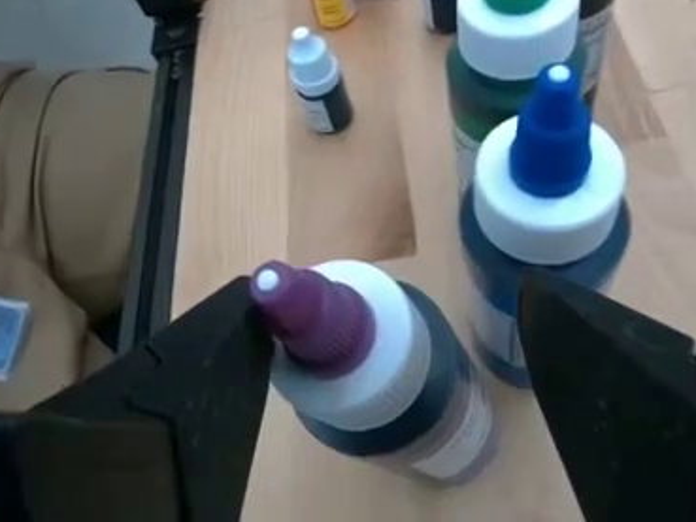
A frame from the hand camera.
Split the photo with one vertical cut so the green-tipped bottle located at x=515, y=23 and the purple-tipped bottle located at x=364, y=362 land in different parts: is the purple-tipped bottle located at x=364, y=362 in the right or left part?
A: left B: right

A

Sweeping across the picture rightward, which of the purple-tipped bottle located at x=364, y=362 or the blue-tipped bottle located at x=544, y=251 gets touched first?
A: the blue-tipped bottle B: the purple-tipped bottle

B

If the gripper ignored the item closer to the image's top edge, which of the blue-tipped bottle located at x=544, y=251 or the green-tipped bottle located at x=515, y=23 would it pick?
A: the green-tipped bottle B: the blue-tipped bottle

B

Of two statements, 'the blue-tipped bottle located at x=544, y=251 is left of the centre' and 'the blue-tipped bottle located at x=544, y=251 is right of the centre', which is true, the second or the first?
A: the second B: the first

A

